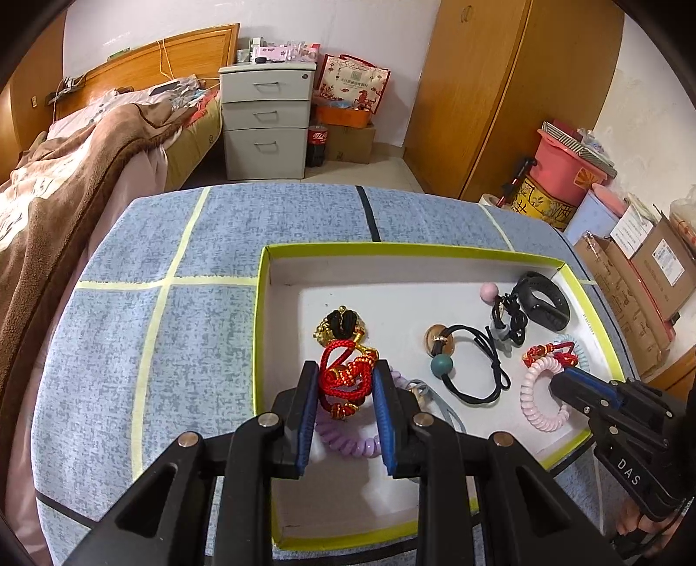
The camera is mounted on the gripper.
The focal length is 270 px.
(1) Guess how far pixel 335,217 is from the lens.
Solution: Estimated at 220 mm.
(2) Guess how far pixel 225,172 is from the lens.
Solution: Estimated at 1152 mm.
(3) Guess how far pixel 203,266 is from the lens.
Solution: Estimated at 170 mm.
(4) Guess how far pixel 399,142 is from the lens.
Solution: Estimated at 1499 mm.
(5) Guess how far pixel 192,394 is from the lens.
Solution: Estimated at 119 mm.
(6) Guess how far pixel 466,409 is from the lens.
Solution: Estimated at 136 mm.
